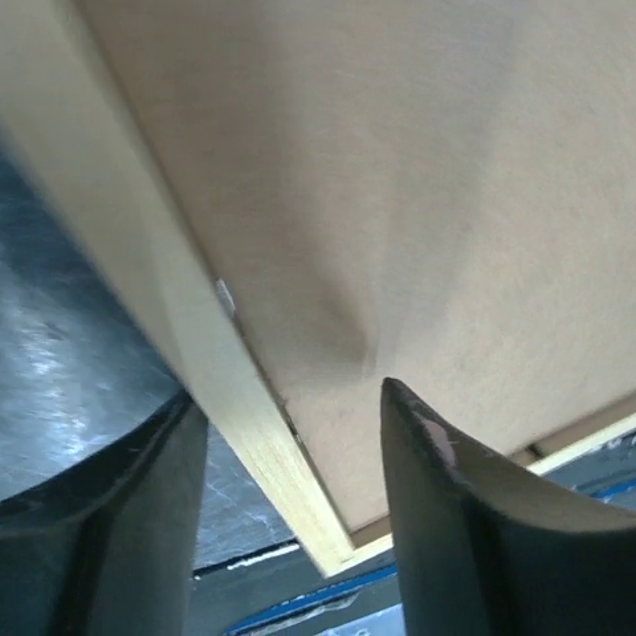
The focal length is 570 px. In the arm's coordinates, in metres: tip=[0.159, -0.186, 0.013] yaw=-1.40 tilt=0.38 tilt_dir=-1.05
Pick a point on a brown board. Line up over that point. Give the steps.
Brown board: pixel (512, 191)
Where the gripper would land: (293, 391)
Gap right in the image ≈ 0.052 m
Gap up in the image ≈ 0.050 m
Image right, in the arm's axes = (cos(yaw), sin(yaw)) = (cos(-1.40), sin(-1.40)) = (0.170, -0.985)
Image up, in the arm's axes = (-sin(yaw), cos(yaw)) = (0.985, 0.170)
Move = gap right × image right + gap up × image up = 0.052 × (0.170, -0.985) + 0.050 × (0.985, 0.170) = (0.058, -0.043) m
Target = tip + move = (0.159, -0.186) + (0.058, -0.043) = (0.217, -0.229) m
Length of the move = √(0.058² + (-0.043)²) = 0.072 m
Lined up before the move (within 0.02 m)? 0.072 ≥ 0.02, so no
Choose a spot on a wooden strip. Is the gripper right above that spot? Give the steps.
Wooden strip: pixel (12, 49)
Where the gripper would land: (293, 391)
Gap right in the image ≈ -0.039 m
Gap up in the image ≈ 0.091 m
Image right, in the arm's axes = (cos(yaw), sin(yaw)) = (cos(-1.40), sin(-1.40)) = (0.170, -0.985)
Image up, in the arm's axes = (-sin(yaw), cos(yaw)) = (0.985, 0.170)
Move = gap right × image right + gap up × image up = -0.039 × (0.170, -0.985) + 0.091 × (0.985, 0.170) = (0.083, 0.054) m
Target = tip + move = (0.159, -0.186) + (0.083, 0.054) = (0.242, -0.132) m
Length of the move = √(0.083² + 0.054²) = 0.099 m
Lined up (within 0.02 m)? 0.099 ≥ 0.02, so no
